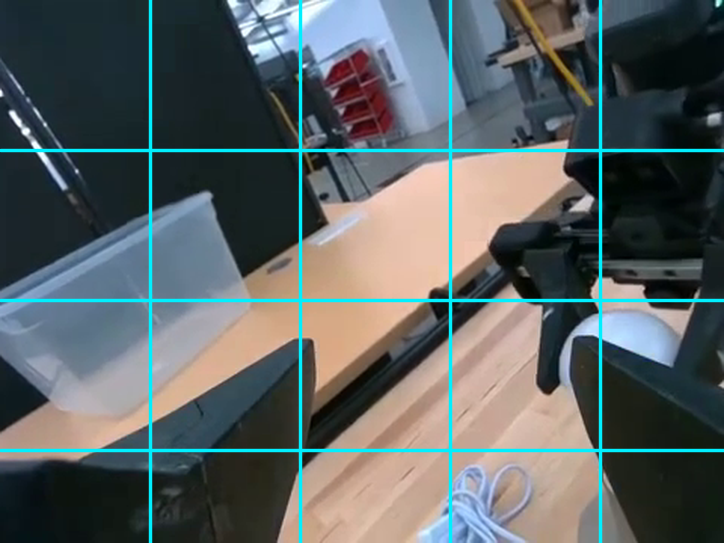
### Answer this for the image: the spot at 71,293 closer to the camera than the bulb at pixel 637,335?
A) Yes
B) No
B

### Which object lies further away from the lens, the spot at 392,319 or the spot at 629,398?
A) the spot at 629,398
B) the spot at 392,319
B

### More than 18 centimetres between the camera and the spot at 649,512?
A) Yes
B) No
B

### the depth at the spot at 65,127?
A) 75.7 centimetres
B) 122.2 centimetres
B

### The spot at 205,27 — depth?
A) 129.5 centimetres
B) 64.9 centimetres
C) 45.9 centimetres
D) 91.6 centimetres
A

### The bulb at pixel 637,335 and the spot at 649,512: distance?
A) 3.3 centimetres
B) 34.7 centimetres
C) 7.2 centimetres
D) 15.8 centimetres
D

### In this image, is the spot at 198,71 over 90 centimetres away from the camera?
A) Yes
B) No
A

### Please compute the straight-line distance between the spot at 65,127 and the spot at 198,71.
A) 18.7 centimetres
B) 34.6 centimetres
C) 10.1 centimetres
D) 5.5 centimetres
B

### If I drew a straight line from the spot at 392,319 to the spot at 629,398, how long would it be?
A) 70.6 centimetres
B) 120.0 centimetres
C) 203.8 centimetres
A

